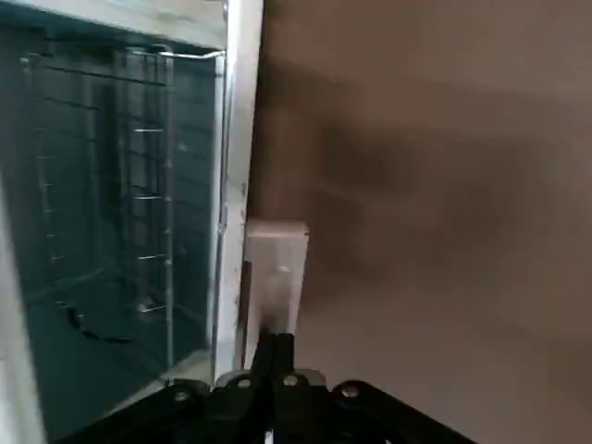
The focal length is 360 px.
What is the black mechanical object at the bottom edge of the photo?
A robotic gripper
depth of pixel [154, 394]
Around 0.103 m.
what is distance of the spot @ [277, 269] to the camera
Around 0.152 m.
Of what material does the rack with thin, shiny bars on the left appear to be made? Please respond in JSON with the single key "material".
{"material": "metal"}
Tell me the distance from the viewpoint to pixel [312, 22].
Around 0.232 m.
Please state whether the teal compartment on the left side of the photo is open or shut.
The teal compartment is open.
